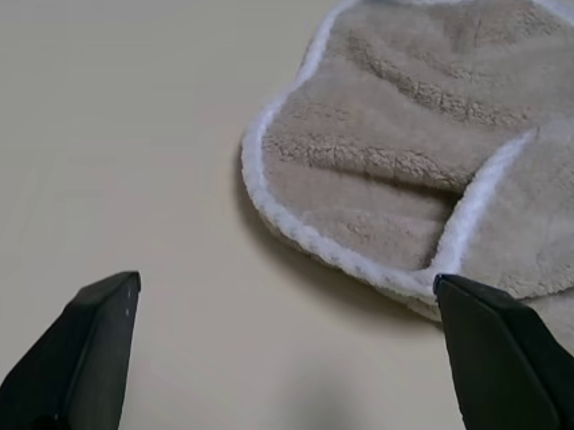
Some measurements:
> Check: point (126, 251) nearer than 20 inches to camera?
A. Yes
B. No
A. Yes
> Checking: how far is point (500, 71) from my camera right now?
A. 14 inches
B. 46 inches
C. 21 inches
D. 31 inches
A. 14 inches
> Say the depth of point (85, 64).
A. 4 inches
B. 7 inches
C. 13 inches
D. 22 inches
C. 13 inches
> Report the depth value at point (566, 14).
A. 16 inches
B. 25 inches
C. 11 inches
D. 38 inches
A. 16 inches
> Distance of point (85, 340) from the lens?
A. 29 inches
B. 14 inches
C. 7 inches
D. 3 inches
D. 3 inches
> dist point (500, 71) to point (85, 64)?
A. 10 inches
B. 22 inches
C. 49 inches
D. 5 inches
A. 10 inches
